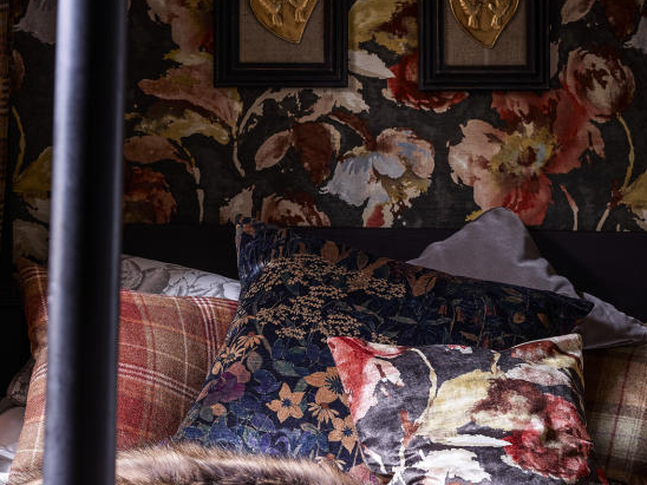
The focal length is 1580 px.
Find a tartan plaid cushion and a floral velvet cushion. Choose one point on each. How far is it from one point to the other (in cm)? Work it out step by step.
Tartan plaid cushion: at (144, 364), depth ≈ 284.7 cm
Floral velvet cushion: at (319, 306), depth ≈ 278.7 cm
Difference across the image ≈ 32.6 cm
Depth difference = 284.7 - 278.7 = 6.0 cm
Distance = √(difference across the image² + depth difference²) = √(32.6² + 6.0²) = 33.1 cm
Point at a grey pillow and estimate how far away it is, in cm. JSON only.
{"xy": [525, 269], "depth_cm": 311.8}
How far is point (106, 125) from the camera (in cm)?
156.5
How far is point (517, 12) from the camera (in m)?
3.304
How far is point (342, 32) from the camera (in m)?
3.292
